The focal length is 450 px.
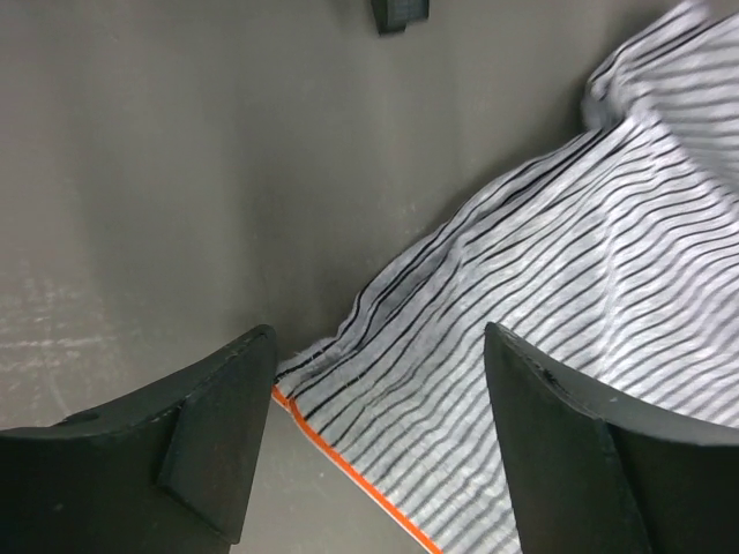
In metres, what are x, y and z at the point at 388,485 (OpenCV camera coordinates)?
(0.005, 0.081, 0.175)

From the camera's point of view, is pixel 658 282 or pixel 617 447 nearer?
pixel 617 447

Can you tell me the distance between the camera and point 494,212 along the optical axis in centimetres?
16.6

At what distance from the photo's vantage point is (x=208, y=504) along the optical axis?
9.3 centimetres

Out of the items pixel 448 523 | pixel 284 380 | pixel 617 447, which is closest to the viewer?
pixel 617 447

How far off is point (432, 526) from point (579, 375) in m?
0.12

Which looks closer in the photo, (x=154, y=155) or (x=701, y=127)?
(x=154, y=155)

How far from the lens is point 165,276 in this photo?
0.14m

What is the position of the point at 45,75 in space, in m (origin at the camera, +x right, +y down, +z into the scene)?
(-0.093, -0.057, 0.126)

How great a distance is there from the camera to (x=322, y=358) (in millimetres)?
161

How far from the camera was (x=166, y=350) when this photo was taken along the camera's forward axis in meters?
0.15

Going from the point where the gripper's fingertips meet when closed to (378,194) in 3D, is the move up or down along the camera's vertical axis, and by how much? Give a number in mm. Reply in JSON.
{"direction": "up", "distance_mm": 48}

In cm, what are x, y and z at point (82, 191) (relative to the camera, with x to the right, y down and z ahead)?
(-8.7, -2.6, 13.3)

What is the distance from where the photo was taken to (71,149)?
13.1 cm

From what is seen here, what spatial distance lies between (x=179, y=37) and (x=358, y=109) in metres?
0.06

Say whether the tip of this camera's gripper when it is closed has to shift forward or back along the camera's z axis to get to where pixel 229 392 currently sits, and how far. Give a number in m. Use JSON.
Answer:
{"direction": "back", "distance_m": 0.044}

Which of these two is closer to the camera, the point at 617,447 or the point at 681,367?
the point at 617,447

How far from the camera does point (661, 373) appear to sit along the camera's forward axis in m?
0.20

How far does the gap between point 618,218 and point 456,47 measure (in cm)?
9.3

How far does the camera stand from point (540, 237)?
173 mm

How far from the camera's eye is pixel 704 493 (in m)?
0.05

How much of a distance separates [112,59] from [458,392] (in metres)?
0.16

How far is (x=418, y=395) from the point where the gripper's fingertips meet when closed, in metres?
0.04

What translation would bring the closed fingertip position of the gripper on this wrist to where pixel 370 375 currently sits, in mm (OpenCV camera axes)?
(-3, 17, 17)

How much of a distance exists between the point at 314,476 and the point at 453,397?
0.198ft

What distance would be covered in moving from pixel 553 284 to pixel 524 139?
58 millimetres

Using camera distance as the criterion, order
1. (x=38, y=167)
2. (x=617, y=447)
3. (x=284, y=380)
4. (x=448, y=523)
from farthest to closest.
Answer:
(x=448, y=523)
(x=284, y=380)
(x=38, y=167)
(x=617, y=447)
